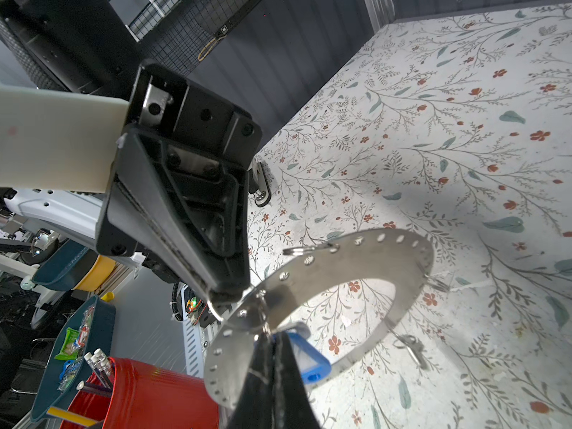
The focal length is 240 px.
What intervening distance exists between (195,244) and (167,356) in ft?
1.587

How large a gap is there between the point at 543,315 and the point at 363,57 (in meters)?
0.645

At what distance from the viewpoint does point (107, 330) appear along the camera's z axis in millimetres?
596

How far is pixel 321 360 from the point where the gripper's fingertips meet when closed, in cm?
3.3

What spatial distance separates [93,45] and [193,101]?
81 millimetres

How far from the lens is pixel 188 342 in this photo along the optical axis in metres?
0.446

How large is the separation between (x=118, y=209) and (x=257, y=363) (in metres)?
0.092

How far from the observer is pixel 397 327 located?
28.3 centimetres

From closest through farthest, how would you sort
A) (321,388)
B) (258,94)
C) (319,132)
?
(321,388) → (319,132) → (258,94)

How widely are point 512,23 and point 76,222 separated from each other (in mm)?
783

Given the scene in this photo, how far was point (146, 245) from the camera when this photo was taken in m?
0.101

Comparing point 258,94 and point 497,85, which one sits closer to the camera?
point 497,85

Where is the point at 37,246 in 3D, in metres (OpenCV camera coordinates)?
(-1.042, 0.124, 0.957)

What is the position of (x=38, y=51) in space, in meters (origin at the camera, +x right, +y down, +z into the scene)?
(-0.148, -0.091, 0.134)

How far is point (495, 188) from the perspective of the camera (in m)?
0.306

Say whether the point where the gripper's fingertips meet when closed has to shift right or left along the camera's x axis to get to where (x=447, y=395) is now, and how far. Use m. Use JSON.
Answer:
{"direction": "right", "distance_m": 0.155}

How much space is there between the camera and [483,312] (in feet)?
0.826

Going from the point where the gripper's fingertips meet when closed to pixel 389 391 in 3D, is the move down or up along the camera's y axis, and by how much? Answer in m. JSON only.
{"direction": "down", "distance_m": 0.122}

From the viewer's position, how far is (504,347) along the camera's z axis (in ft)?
0.762

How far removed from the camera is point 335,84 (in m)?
0.660

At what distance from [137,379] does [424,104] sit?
584mm

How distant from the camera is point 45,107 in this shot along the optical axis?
0.310ft

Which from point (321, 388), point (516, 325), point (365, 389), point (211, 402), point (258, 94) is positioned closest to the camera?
point (516, 325)

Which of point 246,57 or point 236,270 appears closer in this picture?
point 236,270

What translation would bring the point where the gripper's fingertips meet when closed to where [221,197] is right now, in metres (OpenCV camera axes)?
(-0.031, -0.057, 0.038)

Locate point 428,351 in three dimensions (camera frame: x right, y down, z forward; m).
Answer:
(0.146, 0.132, 0.259)

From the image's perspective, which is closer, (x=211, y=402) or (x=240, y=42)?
(x=211, y=402)
